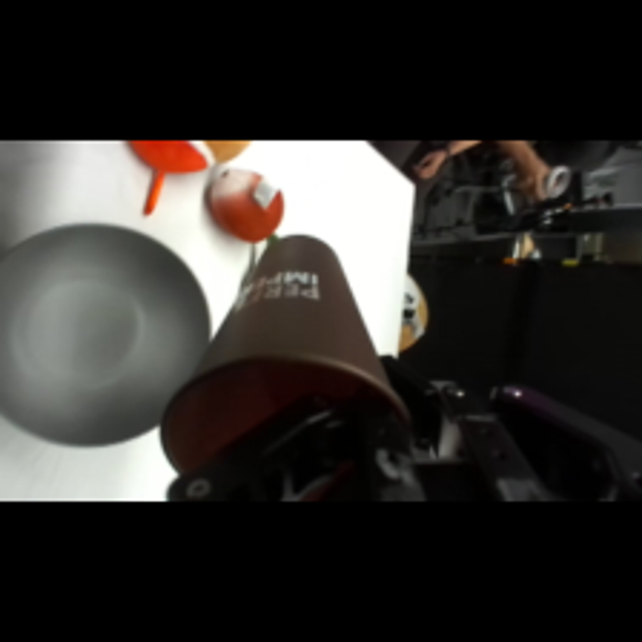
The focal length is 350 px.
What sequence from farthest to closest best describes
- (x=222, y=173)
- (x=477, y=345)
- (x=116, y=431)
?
(x=477, y=345)
(x=222, y=173)
(x=116, y=431)

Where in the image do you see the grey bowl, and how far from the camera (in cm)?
(93, 331), 31.4 cm

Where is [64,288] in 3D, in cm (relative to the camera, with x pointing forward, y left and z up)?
(29.5, 21.9, 3.2)

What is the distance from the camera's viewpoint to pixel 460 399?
0.112 m

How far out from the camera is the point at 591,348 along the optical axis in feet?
3.195

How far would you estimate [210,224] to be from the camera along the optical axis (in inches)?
15.87

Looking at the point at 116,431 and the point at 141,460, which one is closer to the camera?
the point at 116,431

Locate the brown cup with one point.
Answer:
(293, 336)

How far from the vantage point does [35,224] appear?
0.927 ft

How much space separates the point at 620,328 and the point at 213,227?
42.68 inches

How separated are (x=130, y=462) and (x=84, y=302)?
16.7 cm

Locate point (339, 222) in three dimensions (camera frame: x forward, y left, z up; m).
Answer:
(0.587, -0.029, 0.175)

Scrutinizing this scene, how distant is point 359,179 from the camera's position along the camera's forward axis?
2.039 feet

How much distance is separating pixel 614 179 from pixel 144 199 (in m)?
2.941

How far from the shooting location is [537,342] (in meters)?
1.072

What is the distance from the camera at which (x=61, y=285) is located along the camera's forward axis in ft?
0.960

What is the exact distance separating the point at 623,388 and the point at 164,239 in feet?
3.739

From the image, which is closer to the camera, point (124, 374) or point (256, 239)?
point (124, 374)

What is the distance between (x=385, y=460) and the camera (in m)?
0.081
